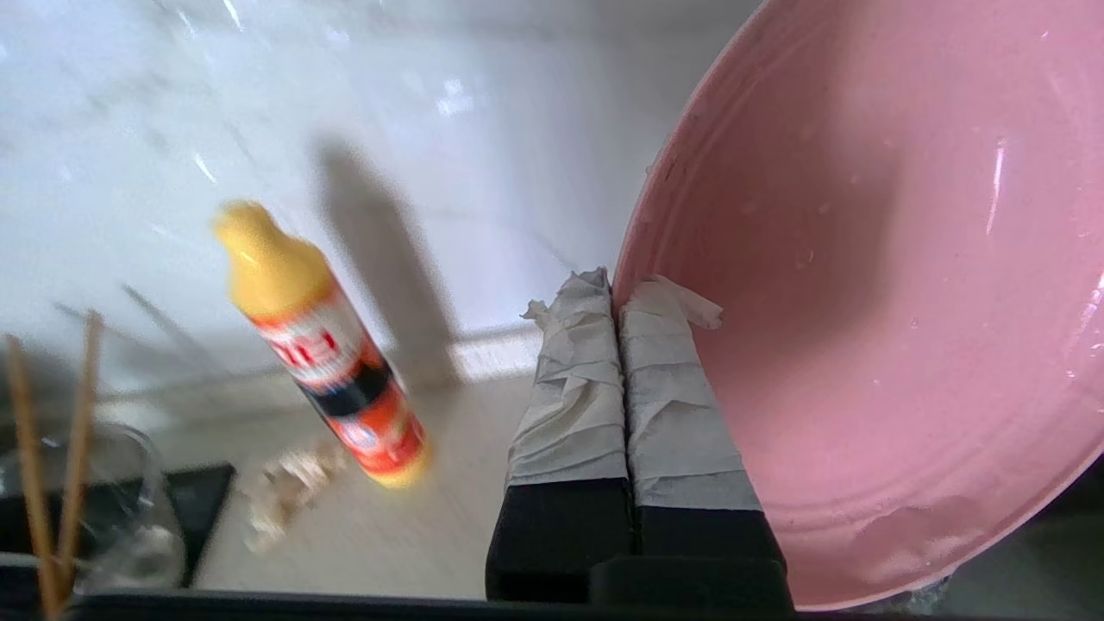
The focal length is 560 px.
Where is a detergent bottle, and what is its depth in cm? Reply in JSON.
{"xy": [323, 354], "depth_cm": 34.8}
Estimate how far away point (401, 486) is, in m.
0.445
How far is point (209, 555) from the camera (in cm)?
43.6
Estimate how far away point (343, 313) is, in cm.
35.4
